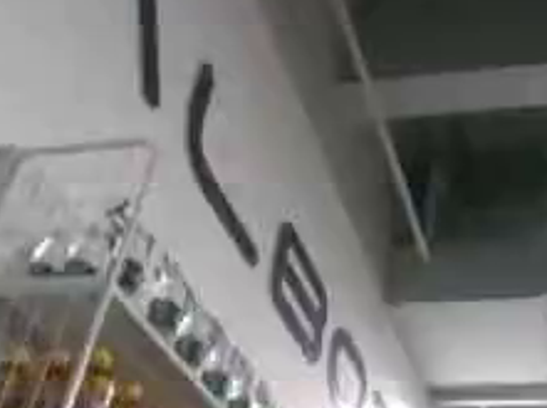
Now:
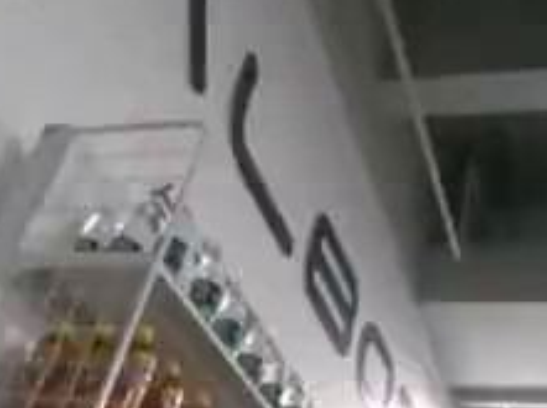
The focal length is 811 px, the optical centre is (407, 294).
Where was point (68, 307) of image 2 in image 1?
[21, 336]
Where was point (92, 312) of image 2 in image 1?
[47, 339]
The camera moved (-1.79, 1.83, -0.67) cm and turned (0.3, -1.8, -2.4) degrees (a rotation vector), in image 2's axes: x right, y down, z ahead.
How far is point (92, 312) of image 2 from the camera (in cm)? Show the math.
Same point in image 1: (47, 339)
Lens distortion: small
Without the rotation = (47, 339) rotated by (-0.3, 1.8, 2.4) degrees = (75, 328)
Parallax in x = 75 - 92 = -17 px
Pixels from centre = 75 - 407 = -332 px
Depth = (focal length × move right - pixels from centre × move ahead) / parallax = (811 × (-1.79) - (-332) × (-0.67)) / (-17) = (-1451.69 - 222.44) / (-17) = -1674.13 / (-17) = 98.5 cm
